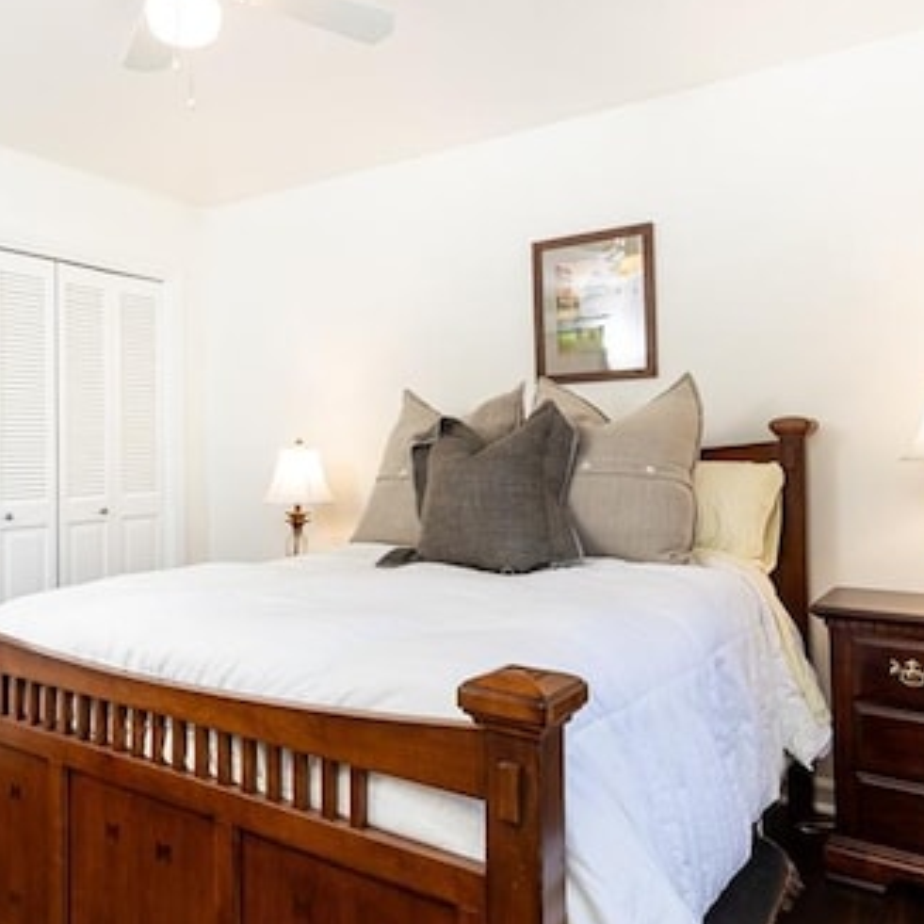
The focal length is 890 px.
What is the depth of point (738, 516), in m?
2.650
